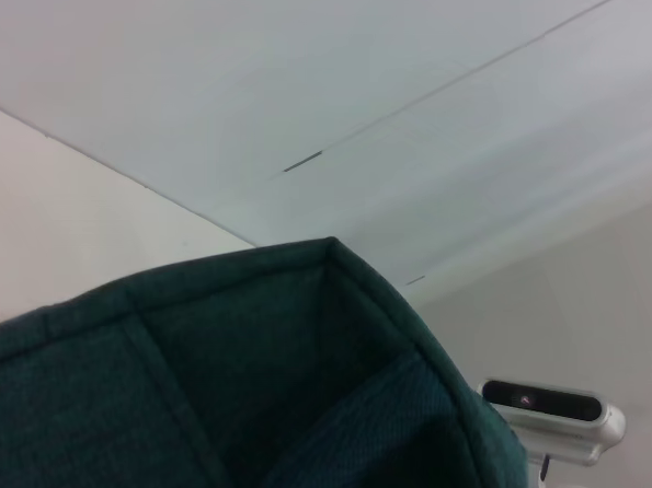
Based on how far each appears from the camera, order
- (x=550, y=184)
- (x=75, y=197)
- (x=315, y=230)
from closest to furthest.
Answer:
(x=75, y=197), (x=315, y=230), (x=550, y=184)

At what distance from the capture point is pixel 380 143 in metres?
0.690

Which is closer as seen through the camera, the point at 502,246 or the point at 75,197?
the point at 75,197

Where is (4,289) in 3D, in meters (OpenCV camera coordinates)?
(-0.178, 0.025, 0.375)

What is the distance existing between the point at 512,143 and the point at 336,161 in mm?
251

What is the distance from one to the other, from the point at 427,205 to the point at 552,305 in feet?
2.306

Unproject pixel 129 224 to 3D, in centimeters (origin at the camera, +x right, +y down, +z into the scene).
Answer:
(-16.2, -1.6, 55.4)

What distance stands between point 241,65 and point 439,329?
1.157 m

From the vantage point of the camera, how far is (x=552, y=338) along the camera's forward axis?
4.887 ft

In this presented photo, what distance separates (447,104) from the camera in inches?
26.03

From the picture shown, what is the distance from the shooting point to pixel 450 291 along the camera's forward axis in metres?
1.522

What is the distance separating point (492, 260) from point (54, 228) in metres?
1.085

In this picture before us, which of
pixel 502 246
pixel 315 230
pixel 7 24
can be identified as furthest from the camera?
pixel 502 246

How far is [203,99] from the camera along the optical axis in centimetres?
51.1

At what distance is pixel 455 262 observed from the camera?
1287 mm

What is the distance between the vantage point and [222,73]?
0.489 meters

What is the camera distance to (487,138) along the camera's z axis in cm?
77.5

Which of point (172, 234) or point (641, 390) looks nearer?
point (172, 234)

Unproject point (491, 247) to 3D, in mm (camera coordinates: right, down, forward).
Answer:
(318, 7, 1286)

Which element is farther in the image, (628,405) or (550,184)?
(628,405)

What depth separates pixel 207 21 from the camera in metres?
0.433

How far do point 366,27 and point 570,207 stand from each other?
0.830 meters

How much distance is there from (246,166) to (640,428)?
1.202 m
